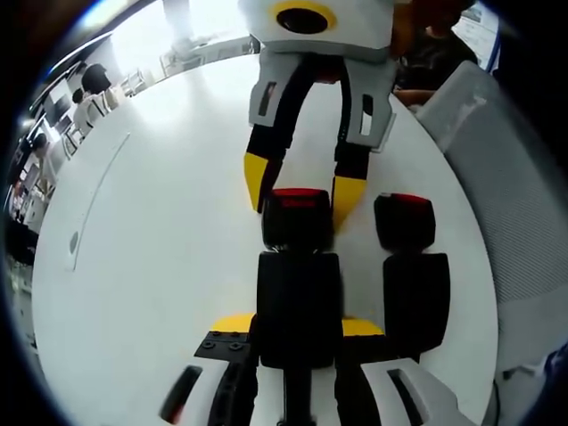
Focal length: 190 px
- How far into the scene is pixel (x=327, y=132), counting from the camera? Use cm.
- roughly 21.3 cm
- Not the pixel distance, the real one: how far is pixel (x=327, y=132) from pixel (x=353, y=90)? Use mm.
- roughly 120 mm
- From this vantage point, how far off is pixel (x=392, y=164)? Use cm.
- roughly 18.5 cm
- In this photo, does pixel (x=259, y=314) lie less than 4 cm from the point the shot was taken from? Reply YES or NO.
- NO
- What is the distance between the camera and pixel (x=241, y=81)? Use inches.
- roughly 12.7 in
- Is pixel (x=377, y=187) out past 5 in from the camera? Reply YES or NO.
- YES
